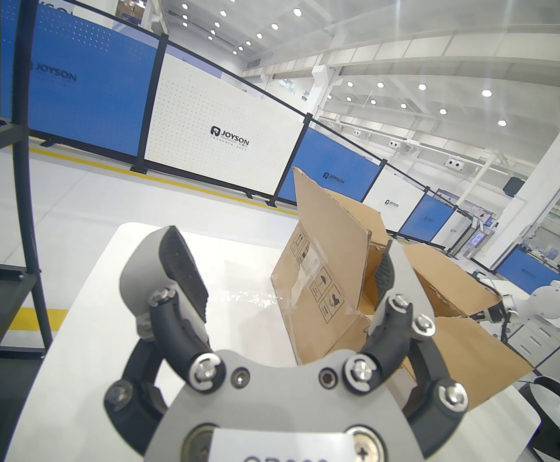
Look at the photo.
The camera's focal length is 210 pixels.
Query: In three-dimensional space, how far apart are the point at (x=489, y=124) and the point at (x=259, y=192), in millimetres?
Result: 7296 millimetres
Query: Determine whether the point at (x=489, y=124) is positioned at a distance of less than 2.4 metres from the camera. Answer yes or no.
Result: no
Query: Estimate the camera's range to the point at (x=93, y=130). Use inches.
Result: 65.7 inches
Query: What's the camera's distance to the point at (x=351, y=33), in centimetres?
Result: 571.2 centimetres
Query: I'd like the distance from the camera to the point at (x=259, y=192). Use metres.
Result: 2.624 metres
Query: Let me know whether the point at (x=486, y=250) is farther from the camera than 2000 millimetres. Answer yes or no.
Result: yes
